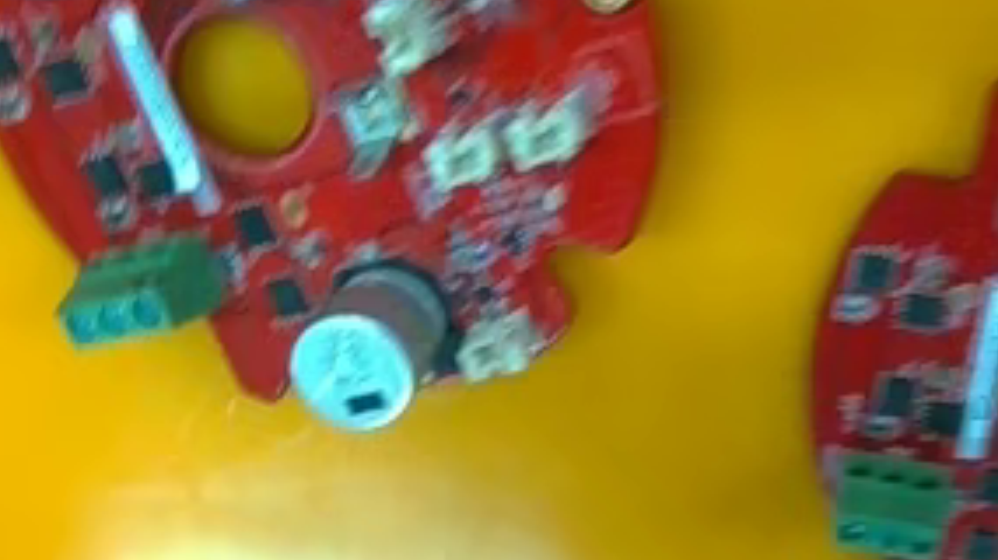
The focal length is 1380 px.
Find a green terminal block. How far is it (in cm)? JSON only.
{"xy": [180, 278], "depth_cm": 18.0}
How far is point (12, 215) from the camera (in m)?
0.19
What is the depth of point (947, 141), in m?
0.19
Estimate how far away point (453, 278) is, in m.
0.18
